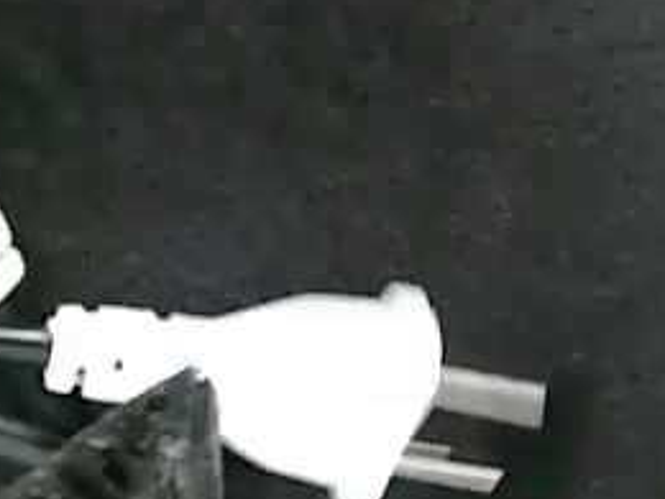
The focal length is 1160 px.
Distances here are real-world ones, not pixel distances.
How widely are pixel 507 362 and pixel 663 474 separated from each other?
0.093ft

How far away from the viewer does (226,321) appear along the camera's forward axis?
13.1 centimetres

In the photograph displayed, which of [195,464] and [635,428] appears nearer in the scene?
[195,464]

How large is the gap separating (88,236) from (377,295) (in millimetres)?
34

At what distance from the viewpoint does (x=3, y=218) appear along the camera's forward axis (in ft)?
0.403

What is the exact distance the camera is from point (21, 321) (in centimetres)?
12.7

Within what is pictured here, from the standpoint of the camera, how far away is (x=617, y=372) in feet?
0.477

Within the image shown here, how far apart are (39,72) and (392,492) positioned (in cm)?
6.6

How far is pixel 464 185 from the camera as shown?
0.437 ft

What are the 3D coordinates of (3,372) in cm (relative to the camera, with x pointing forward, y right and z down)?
(12.8, -3.6, 1.4)

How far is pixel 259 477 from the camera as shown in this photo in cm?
13.9

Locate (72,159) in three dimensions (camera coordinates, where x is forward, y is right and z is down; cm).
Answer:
(12.2, -2.7, -0.9)

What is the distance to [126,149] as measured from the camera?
123 mm

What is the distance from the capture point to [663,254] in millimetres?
142

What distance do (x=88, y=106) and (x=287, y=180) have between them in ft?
0.075

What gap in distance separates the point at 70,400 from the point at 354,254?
0.118ft

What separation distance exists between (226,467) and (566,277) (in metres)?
0.046

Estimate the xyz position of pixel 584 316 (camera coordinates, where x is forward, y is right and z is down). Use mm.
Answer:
(142, 31, 8)

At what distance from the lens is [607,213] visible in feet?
0.453

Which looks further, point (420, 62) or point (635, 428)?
point (635, 428)
